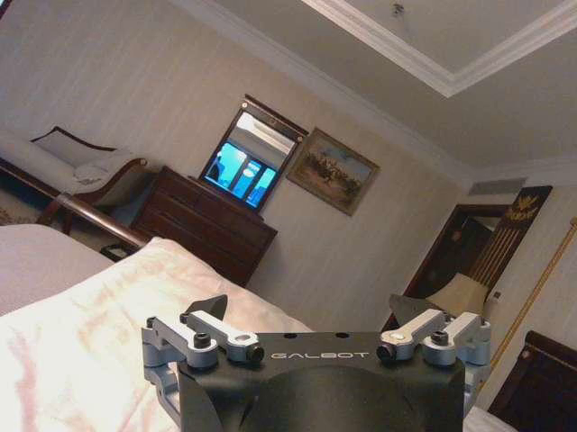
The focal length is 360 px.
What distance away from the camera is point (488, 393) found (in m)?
2.196

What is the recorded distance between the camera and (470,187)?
3811 mm

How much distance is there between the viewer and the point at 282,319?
159.5 centimetres

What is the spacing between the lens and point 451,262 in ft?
11.726

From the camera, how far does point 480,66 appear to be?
2405mm

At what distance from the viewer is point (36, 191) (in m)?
3.356

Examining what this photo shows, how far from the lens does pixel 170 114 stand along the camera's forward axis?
3.549m

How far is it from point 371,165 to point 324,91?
913 mm

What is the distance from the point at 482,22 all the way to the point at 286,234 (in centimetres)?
240.4

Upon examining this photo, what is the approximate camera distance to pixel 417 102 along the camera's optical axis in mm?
3155

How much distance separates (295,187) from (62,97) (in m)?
2.444

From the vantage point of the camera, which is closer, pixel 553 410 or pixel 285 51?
pixel 553 410

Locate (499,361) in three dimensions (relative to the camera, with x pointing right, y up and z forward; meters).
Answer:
(1.352, -0.908, 2.263)

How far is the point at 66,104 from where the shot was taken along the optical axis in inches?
135.80

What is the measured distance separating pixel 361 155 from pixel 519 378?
242.3 centimetres

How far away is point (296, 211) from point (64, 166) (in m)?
2.130

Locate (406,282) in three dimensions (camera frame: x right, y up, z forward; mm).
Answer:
(1267, -673, 3858)

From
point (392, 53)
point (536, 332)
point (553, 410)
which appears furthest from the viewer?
point (392, 53)

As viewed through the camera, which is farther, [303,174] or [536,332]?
[303,174]

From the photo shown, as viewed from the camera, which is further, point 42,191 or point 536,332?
point 42,191

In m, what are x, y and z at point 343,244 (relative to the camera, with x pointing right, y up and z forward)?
(0.567, -0.255, 3.779)

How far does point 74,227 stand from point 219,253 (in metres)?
1.406

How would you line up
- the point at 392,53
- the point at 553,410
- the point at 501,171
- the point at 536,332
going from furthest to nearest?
the point at 501,171 → the point at 392,53 → the point at 536,332 → the point at 553,410
